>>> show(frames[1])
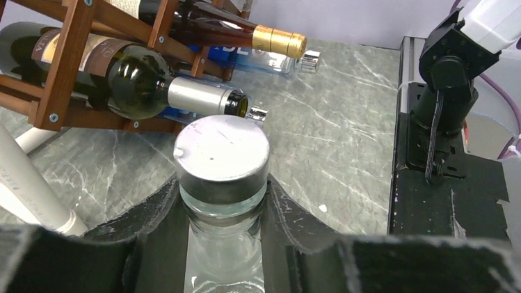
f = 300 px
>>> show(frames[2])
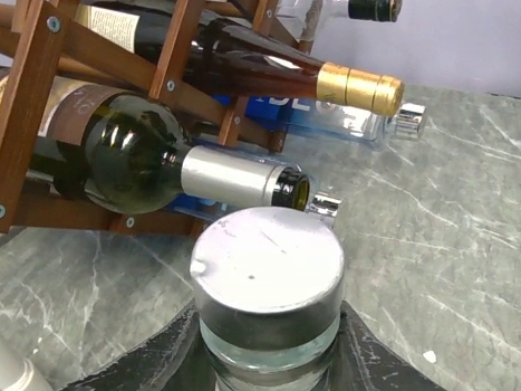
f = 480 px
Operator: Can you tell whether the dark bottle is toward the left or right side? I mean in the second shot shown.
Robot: left
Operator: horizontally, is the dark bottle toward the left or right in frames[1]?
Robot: left
